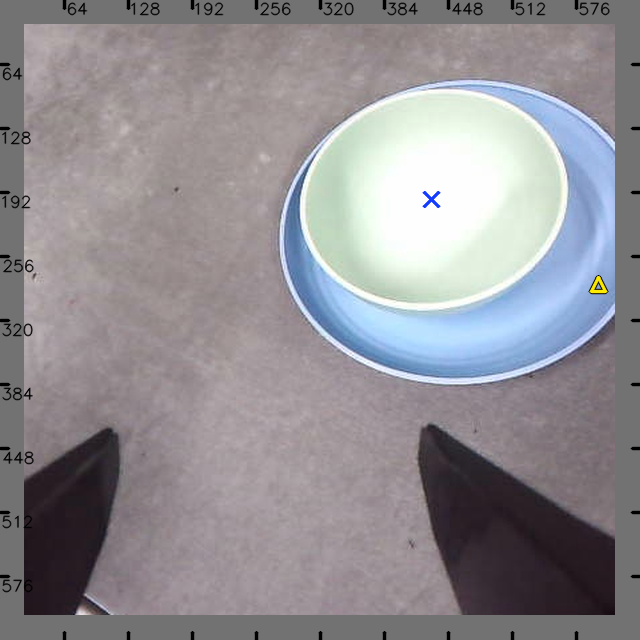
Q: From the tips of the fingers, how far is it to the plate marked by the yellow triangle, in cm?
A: 27
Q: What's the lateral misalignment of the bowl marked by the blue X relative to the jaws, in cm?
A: 10 to the right
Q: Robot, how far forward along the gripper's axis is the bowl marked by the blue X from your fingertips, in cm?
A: 28
